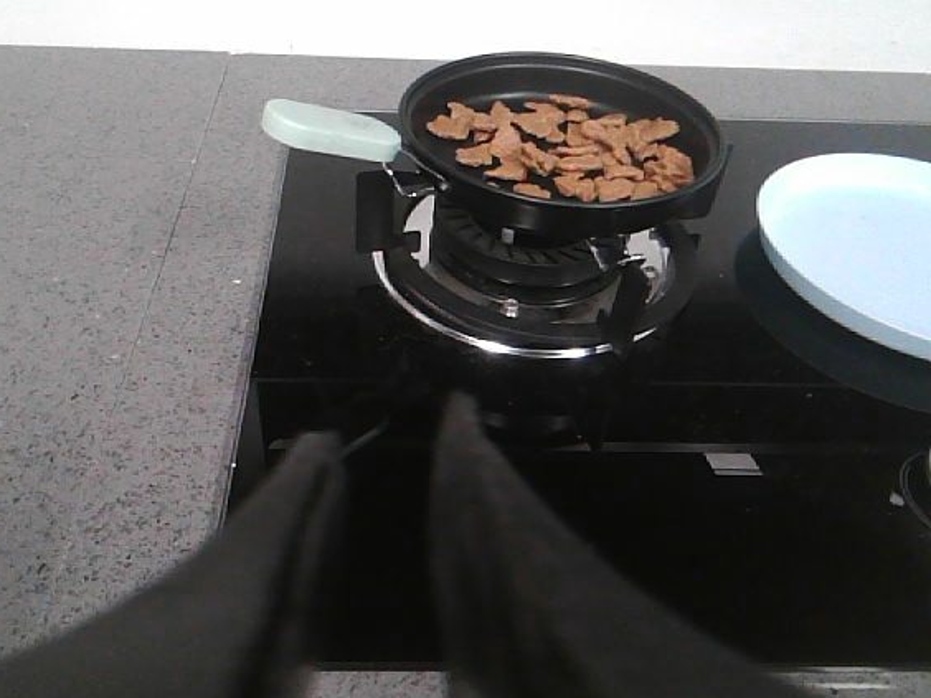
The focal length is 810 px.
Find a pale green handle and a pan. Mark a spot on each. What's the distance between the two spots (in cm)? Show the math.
Pale green handle: pixel (309, 127), depth ≈ 33.8 cm
Pan: pixel (514, 78), depth ≈ 47.7 cm
Difference across the image ≈ 12.0 cm
Depth difference = 47.7 - 33.8 = 13.9 cm
Total distance = √(difference across the image² + depth difference²) = √(12.0² + 13.9²) = 18.4 cm
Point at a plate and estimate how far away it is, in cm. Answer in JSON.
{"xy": [844, 218], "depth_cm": 49.2}
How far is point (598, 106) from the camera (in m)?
0.469
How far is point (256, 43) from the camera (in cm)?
67.4
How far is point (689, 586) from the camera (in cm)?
31.6
